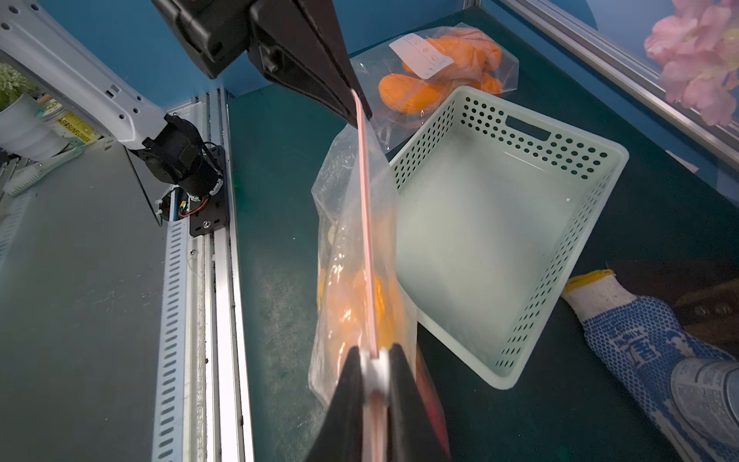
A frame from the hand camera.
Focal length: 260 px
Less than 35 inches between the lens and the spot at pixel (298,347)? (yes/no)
yes
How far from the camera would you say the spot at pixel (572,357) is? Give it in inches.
12.4 inches
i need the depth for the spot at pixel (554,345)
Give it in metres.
0.324 metres
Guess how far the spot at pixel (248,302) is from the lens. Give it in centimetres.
41.1 centimetres
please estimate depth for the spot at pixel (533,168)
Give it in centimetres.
44.5 centimetres
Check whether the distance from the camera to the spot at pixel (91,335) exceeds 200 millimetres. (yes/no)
yes
